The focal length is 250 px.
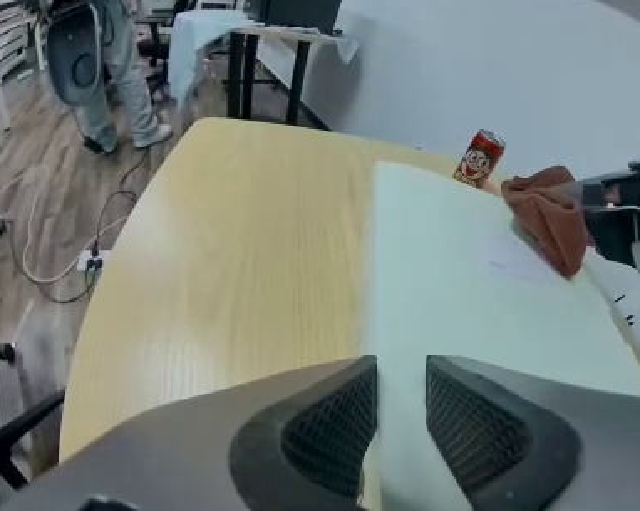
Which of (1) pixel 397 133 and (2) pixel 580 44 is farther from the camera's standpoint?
(1) pixel 397 133

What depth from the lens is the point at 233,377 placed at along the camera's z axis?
15.8cm

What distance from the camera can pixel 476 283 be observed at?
14.1cm

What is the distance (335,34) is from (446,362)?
5.302 ft

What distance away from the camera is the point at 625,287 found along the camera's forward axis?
405 mm

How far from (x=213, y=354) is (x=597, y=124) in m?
1.079

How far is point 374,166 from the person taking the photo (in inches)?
13.25

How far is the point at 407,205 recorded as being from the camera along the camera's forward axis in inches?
6.91

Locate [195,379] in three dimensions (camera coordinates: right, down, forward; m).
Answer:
(-0.081, 0.076, 0.154)

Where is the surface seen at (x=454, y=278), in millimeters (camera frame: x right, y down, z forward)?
(83, 16, 142)

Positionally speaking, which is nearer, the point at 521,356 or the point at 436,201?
the point at 521,356

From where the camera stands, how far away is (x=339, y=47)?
1144 mm

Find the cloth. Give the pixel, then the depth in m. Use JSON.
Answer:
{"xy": [553, 218], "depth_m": 0.163}

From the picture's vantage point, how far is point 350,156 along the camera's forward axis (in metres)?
0.342

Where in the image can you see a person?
(128, 54)

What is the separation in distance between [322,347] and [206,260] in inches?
4.51

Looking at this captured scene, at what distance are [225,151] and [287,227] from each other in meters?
0.149

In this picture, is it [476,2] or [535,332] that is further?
[476,2]

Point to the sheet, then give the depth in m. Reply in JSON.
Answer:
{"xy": [483, 307], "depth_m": 0.133}

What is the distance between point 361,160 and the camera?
34.0 centimetres
